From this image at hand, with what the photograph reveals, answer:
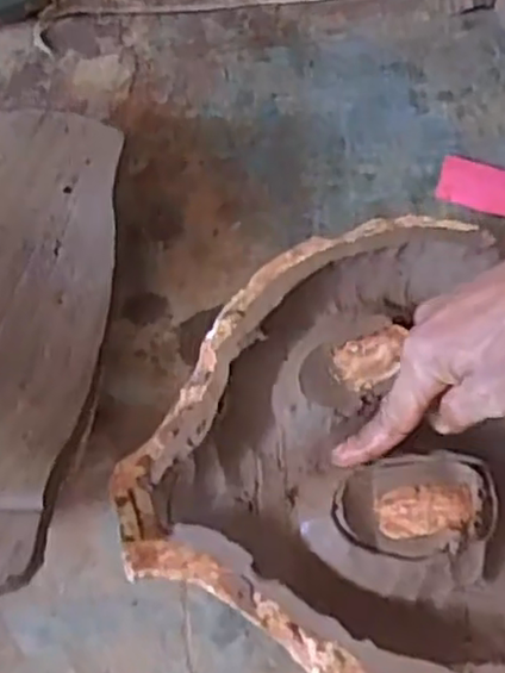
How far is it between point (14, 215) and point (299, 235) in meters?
0.213

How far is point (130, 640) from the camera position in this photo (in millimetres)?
458

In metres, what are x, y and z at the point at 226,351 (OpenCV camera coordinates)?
(-0.016, 0.008, 0.482)

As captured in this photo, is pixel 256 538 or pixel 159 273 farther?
pixel 159 273

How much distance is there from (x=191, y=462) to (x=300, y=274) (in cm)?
13.8

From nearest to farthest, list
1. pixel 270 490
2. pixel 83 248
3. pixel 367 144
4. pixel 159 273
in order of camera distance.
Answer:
pixel 270 490, pixel 83 248, pixel 159 273, pixel 367 144

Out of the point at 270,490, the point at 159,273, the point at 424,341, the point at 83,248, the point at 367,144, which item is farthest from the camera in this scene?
the point at 367,144

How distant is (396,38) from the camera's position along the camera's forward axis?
69.3 centimetres

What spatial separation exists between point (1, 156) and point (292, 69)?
28.1cm

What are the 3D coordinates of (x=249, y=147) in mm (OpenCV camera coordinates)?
(-3, -158, 641)

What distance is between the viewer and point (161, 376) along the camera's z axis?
53.6cm

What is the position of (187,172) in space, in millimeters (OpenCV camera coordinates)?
(-53, -134, 627)

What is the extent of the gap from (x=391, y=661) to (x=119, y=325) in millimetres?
276

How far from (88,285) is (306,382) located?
157 millimetres

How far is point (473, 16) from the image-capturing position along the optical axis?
699 millimetres

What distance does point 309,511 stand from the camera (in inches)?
17.39

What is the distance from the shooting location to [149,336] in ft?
1.804

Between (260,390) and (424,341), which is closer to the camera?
(424,341)

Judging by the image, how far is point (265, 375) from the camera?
1.583 ft

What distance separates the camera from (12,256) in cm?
50.4

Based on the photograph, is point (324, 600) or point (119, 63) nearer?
point (324, 600)

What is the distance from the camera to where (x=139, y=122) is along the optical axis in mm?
652

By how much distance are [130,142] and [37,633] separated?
1.204 feet
